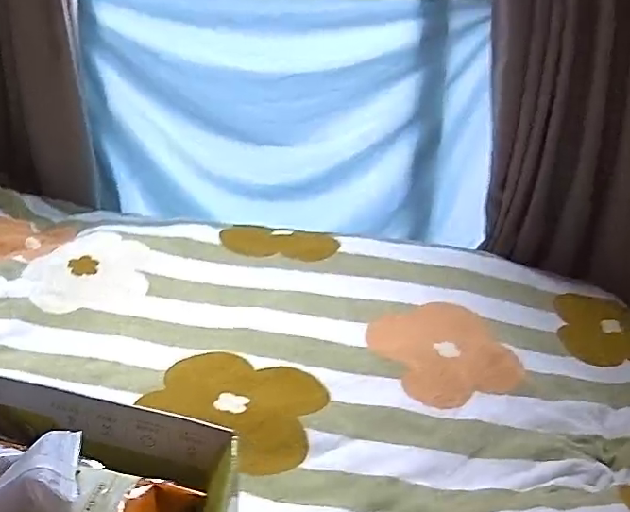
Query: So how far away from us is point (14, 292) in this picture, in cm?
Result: Depth: 99 cm.
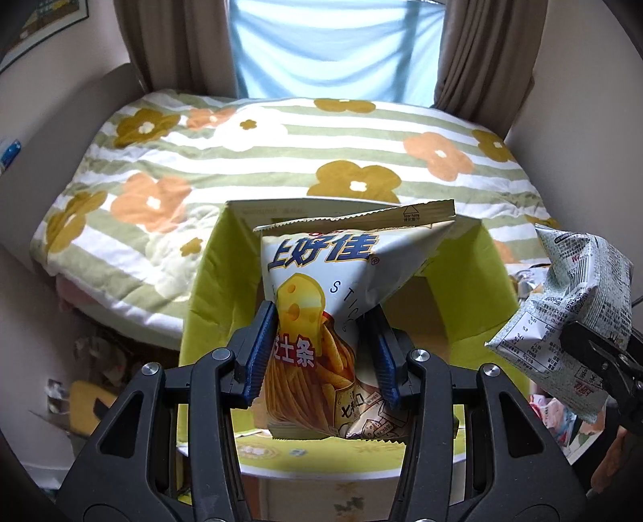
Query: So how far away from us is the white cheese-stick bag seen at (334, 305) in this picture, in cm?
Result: Depth: 9 cm.
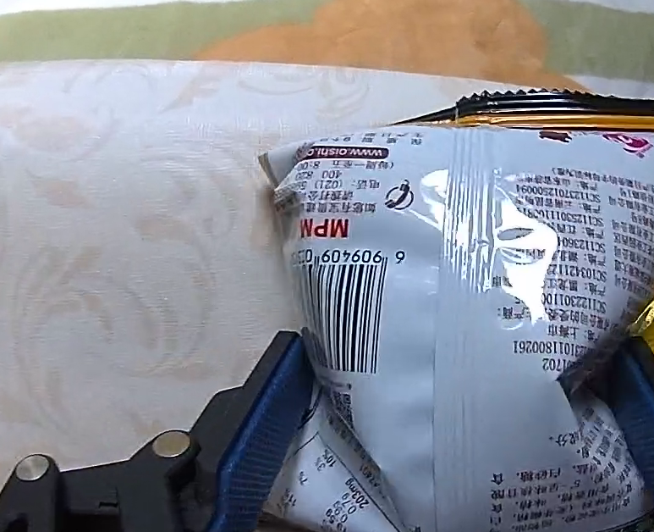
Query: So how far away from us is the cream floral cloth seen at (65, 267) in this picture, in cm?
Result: Depth: 13 cm.
